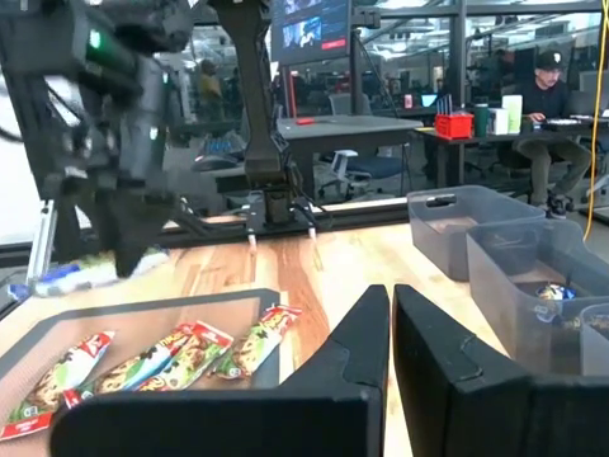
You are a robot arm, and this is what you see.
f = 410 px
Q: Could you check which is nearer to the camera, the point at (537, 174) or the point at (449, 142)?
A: point at (449, 142)
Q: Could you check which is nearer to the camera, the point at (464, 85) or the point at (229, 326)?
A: point at (229, 326)
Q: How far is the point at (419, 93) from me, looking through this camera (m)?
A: 3.53
